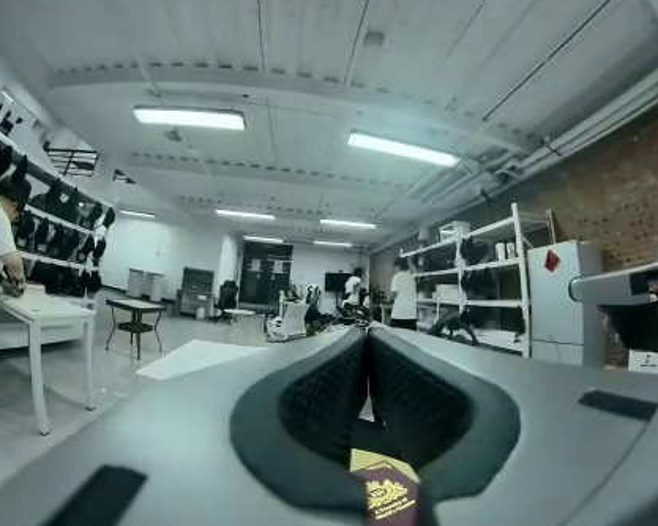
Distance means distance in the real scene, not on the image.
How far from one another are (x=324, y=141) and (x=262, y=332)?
14.051ft

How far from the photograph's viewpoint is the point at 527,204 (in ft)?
7.88

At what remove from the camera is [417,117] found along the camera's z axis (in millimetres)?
1853

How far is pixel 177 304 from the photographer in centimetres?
522.2

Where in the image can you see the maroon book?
(387, 515)

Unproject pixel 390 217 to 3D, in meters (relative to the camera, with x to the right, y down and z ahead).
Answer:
(1.355, -0.995, 5.083)

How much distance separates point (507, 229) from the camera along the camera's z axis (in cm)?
234.1

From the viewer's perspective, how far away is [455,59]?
130.9 cm

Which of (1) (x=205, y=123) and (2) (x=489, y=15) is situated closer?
(2) (x=489, y=15)

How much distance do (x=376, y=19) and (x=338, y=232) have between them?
4485 millimetres

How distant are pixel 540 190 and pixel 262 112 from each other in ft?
11.39

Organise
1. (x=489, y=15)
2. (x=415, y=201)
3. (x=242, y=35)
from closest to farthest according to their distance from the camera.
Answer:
(x=489, y=15) < (x=242, y=35) < (x=415, y=201)

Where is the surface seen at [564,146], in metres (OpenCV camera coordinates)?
(2.398, -1.096, 1.562)

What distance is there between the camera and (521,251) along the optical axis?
1918mm

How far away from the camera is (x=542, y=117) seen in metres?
1.67

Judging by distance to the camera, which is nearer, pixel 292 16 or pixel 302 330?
pixel 292 16

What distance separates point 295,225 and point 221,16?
13.964ft

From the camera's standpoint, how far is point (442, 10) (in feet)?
3.04
